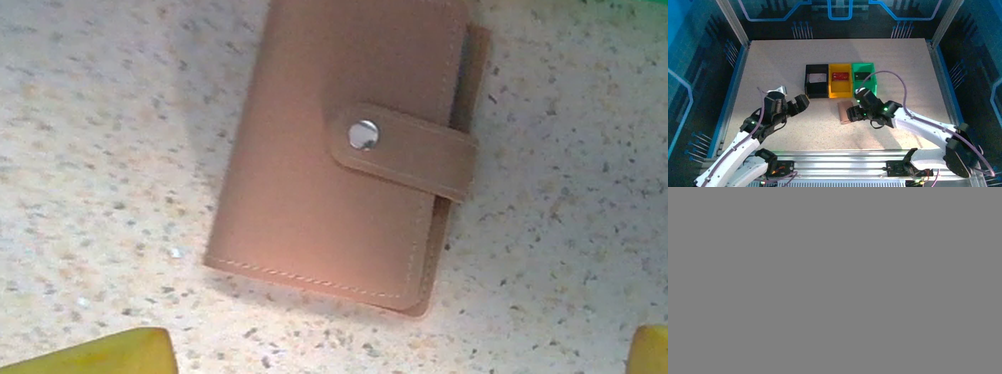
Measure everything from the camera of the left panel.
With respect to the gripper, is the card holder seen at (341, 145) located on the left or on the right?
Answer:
Left.
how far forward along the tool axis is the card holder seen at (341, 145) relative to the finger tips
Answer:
~9.3 centimetres.
